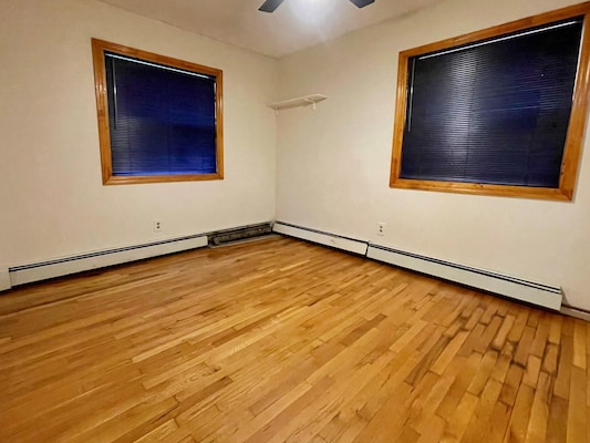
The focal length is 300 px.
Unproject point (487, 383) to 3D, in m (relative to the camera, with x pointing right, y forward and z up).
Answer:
(1.03, 1.69, -0.86)

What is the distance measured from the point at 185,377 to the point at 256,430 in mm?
511

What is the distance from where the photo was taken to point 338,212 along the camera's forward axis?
152 inches

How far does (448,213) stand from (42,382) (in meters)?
3.27

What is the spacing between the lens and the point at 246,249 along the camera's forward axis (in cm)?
383

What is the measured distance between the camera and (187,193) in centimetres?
360

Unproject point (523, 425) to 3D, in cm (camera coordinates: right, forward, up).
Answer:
(102, 144, -91)

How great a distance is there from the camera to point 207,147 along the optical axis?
376 cm

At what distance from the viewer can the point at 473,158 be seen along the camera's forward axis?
9.20ft

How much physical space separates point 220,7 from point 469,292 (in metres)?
3.57

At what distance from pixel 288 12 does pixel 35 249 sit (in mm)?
3302

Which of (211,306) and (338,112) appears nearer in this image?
(211,306)

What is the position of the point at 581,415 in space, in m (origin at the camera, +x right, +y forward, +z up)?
(1.34, 1.51, -0.90)

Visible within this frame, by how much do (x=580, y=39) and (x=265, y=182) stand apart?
11.4ft

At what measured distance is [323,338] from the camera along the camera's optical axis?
2.02 metres

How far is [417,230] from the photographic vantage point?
319cm

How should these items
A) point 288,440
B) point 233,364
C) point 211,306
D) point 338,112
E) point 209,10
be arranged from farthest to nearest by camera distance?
point 338,112
point 209,10
point 211,306
point 233,364
point 288,440

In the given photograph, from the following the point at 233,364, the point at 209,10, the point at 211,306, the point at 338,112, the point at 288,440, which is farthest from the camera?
the point at 338,112

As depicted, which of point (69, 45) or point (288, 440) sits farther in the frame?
point (69, 45)

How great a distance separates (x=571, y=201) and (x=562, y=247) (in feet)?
1.20

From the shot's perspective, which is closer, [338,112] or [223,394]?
[223,394]

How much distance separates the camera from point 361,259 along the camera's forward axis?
3.58 metres

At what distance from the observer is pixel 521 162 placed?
2.56 meters
